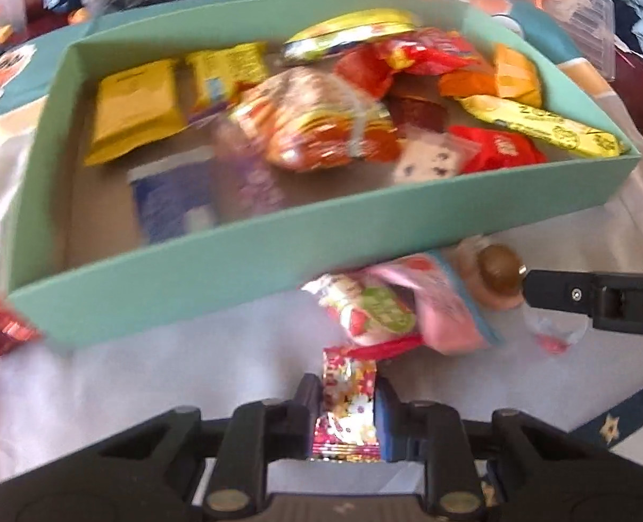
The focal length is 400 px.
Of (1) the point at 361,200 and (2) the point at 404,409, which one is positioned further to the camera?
(1) the point at 361,200

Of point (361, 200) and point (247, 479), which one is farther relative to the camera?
point (361, 200)

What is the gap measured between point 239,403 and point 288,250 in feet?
0.228

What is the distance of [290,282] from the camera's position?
18.8 cm

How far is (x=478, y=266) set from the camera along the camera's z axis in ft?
0.682

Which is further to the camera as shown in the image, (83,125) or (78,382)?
(83,125)

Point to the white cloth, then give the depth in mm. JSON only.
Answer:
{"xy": [125, 401], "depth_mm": 157}

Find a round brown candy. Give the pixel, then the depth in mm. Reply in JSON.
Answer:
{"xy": [499, 270], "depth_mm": 202}

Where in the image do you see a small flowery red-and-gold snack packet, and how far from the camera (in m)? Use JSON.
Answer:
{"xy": [346, 401], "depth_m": 0.132}

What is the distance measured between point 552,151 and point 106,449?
323mm

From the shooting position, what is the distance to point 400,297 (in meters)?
0.176

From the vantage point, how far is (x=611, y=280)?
0.373ft

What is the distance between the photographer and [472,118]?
287mm

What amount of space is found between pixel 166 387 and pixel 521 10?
57.0cm

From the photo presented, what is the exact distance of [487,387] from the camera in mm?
172

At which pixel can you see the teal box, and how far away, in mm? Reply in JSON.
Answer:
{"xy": [232, 268], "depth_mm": 162}

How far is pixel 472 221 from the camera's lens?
20.3cm

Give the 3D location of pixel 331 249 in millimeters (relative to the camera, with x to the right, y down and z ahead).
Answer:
(5, -5, 178)

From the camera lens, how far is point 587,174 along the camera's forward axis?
0.662ft

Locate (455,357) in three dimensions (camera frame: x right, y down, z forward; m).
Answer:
(0.065, 0.046, 0.180)

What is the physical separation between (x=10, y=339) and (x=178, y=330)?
94 mm

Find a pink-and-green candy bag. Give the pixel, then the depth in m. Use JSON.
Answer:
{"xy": [392, 311], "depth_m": 0.168}
